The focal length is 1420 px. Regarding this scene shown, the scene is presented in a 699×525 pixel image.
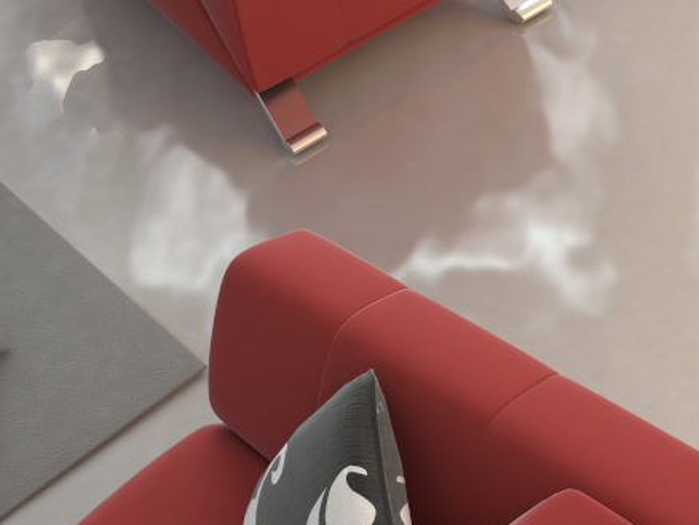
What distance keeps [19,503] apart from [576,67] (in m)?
1.70

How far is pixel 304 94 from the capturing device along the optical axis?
3.61m

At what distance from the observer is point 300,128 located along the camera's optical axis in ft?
11.4

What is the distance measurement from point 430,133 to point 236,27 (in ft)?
1.72

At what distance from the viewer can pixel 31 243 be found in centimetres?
337

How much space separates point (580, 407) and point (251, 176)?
161 centimetres

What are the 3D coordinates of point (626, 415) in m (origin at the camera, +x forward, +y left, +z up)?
(1.97, -0.39, -0.22)

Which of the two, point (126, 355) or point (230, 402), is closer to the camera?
point (230, 402)

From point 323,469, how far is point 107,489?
3.31ft

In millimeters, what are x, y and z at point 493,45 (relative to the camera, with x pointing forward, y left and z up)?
(3639, -369, 551)

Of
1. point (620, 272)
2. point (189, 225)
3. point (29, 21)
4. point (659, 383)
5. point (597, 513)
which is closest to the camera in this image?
point (597, 513)

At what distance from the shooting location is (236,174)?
3444mm

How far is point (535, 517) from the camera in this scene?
6.01 feet

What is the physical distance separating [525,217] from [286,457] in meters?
1.28

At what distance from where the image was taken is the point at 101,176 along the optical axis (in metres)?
3.51

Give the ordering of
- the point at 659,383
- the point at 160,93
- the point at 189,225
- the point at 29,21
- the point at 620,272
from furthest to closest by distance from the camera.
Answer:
the point at 29,21 > the point at 160,93 > the point at 189,225 > the point at 620,272 > the point at 659,383

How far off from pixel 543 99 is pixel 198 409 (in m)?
1.17

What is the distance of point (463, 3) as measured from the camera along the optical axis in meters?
3.77

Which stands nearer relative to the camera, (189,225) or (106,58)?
(189,225)

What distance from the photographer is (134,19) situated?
3.91 meters

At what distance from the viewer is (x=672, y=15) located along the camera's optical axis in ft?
11.9

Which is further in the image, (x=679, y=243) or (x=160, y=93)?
(x=160, y=93)

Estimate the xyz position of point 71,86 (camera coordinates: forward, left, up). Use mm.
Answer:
(3758, 715, 449)
